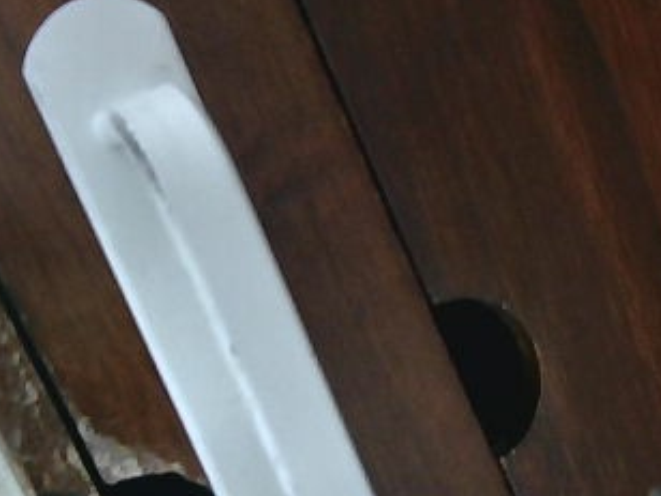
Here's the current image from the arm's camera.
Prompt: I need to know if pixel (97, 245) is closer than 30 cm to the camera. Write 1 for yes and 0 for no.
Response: 1

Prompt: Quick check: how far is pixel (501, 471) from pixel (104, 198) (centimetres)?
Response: Around 11.0 cm.

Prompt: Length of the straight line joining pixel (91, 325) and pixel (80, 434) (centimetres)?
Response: They're about 2.2 cm apart.

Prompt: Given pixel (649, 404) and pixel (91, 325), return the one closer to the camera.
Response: Pixel (91, 325) is closer to the camera.

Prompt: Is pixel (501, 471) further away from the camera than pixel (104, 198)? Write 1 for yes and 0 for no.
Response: 1

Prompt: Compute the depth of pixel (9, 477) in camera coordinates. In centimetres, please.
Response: Close to 20.1 cm.

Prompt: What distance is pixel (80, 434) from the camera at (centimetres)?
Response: I'd estimate 19.9 cm.

